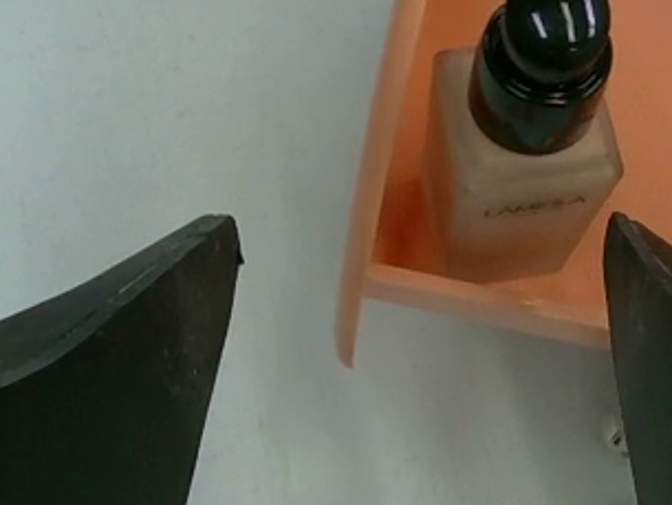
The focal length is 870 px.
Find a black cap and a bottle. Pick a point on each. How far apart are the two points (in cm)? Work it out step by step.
Black cap: at (538, 78), depth ≈ 13.9 cm
Bottle: at (525, 166), depth ≈ 15.9 cm
Difference in the image plane ≈ 1.5 cm
Depth difference = 15.9 - 13.9 = 2.0 cm
Distance = sqrt(difference in the image plane^2 + depth difference^2) = sqrt(1.5^2 + 2.0^2) = 2.5 cm
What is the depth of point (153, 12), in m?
0.414
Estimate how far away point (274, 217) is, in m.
0.385
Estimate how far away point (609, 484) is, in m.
0.367
